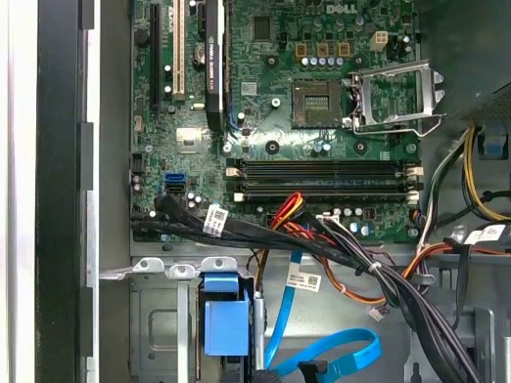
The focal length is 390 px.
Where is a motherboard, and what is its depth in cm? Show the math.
Location: (266, 100)
Opposite edges: (133, 121), (417, 121)
Size in the image = 417 - 133 = 284 px
Physical size ~ 23.5 cm
Depth = focal length * physical size / size in the image = 390 * 23.5 / 284 = 32.3 cm
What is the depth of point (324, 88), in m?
0.331
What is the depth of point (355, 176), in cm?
32.2
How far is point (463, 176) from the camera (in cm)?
31.0
